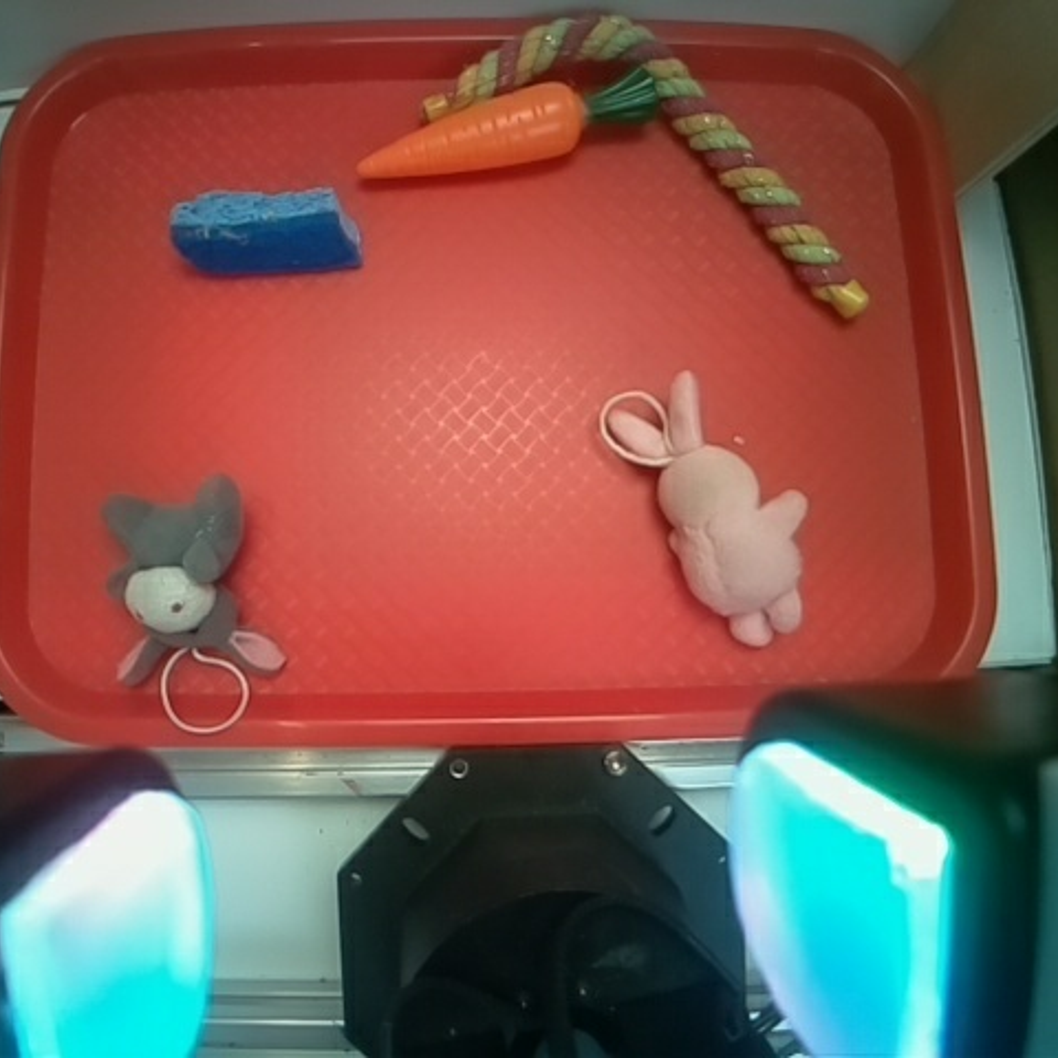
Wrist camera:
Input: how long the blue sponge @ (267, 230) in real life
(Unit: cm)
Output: About 7.3 cm.
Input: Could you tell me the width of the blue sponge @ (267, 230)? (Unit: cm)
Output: Approximately 3.2 cm.
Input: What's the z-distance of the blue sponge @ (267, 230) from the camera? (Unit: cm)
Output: 28.0 cm from the camera.
